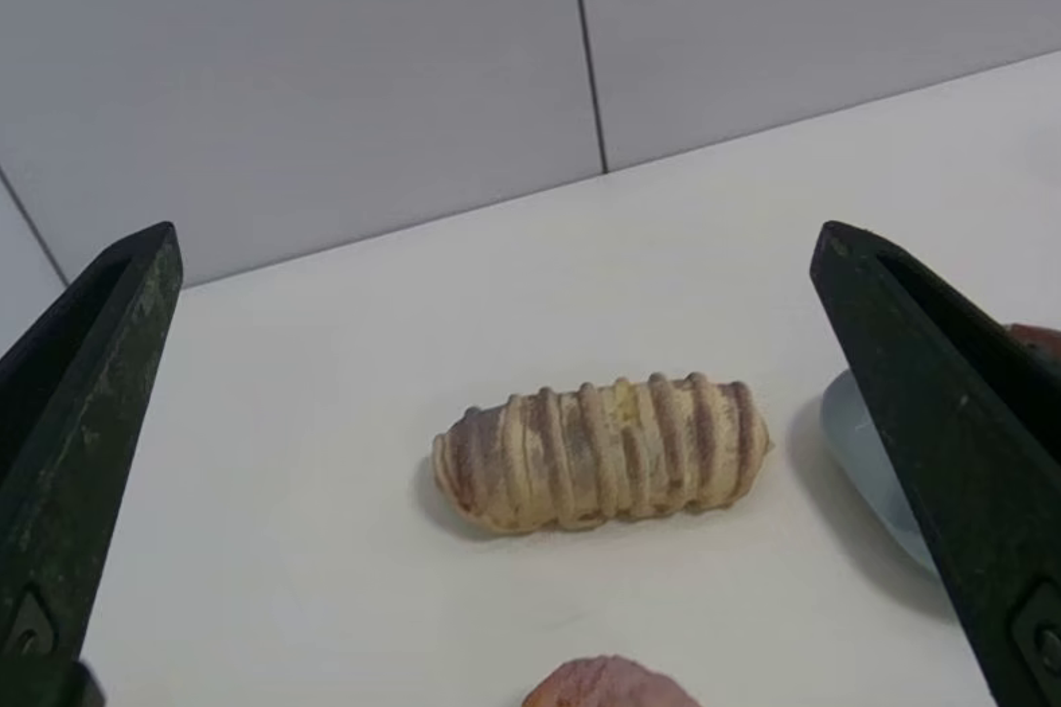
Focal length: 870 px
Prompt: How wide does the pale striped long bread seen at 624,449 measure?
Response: 2.3 inches

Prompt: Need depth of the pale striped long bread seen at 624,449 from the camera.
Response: 14.9 inches

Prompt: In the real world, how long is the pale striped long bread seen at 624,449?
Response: 5.8 inches

